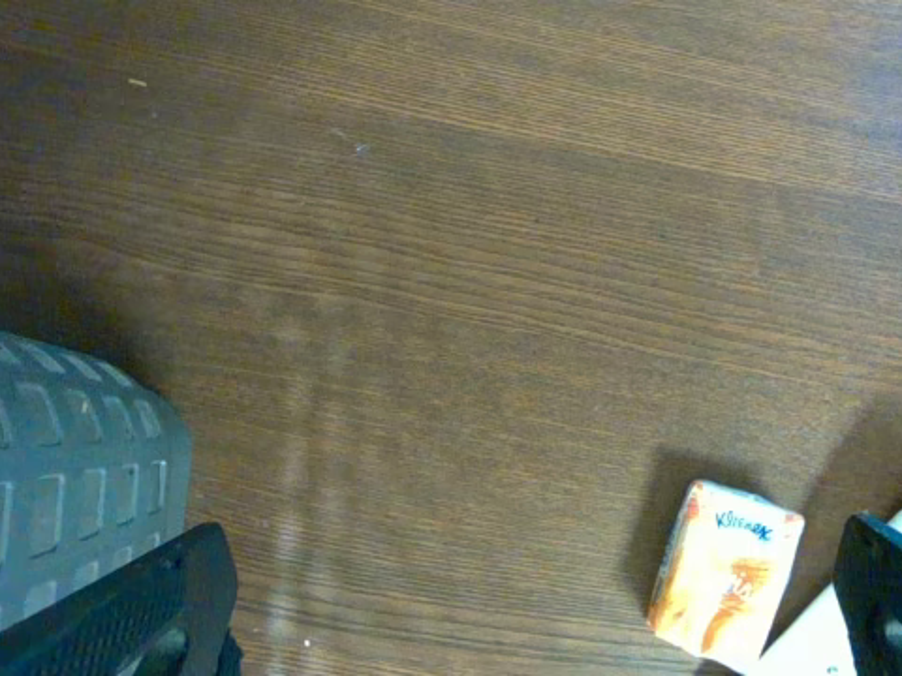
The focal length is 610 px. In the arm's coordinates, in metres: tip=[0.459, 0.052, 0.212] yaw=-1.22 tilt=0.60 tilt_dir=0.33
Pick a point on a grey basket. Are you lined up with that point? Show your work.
Grey basket: at (62, 442)
Spot straight below the gripper: (530, 464)
Gap right in the picture ≈ -0.161 m
Gap up in the picture ≈ 0.012 m
Picture right, in the arm's axes = (cos(yaw), sin(yaw)) = (cos(-1.22), sin(-1.22)) = (0.344, -0.939)
Picture up, in the arm's axes = (-sin(yaw), cos(yaw)) = (0.939, 0.344)
Move = gap right × picture right + gap up × picture up = -0.161 × (0.344, -0.939) + 0.012 × (0.939, 0.344) = (-0.044, 0.155) m
Goal = tip + move = (0.459, 0.052) + (-0.044, 0.155) = (0.415, 0.207) m
Length of the move = √((-0.044)² + 0.155²) = 0.161 m
Lined up (within 0.02 m)? 0.161 ≥ 0.02, so no
